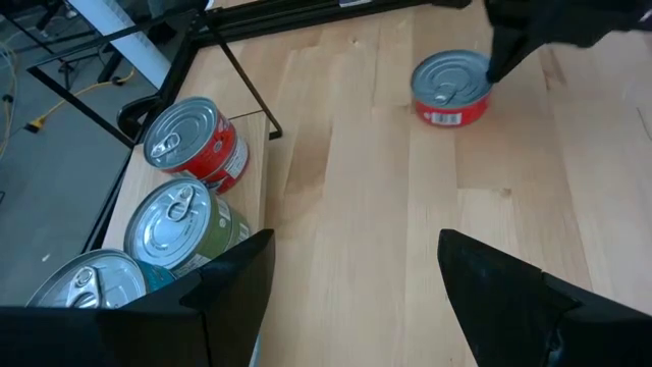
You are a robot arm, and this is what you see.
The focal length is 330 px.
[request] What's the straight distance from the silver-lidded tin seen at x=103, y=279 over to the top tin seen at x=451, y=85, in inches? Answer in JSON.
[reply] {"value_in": 13.5}
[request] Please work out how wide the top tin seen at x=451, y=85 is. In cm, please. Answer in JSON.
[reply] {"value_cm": 7.5}
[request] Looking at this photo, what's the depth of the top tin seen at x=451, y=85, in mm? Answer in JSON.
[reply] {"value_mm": 348}
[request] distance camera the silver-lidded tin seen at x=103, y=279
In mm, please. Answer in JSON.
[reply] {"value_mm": 183}
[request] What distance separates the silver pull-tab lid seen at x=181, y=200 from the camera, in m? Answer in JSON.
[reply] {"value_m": 0.277}
